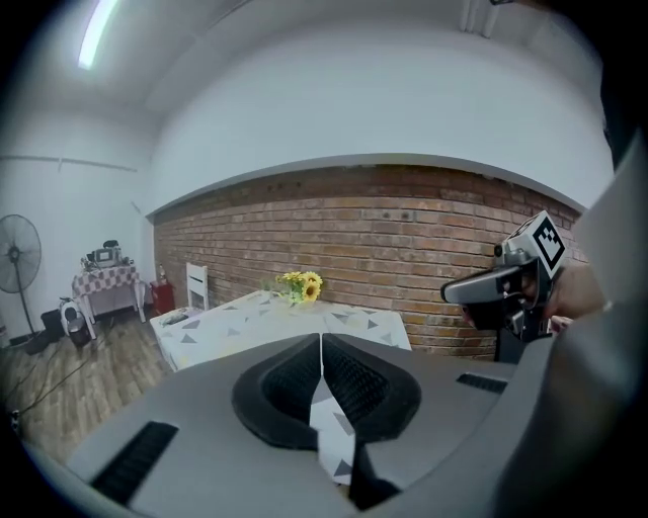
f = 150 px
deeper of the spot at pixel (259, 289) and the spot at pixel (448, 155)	The spot at pixel (259, 289).
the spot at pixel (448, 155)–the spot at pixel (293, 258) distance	34.1 in.
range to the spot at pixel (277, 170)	28.3 in.
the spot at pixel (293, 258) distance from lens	32.7 in.
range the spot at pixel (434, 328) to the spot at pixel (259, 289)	39.9 in.
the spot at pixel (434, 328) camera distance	24.1 in.
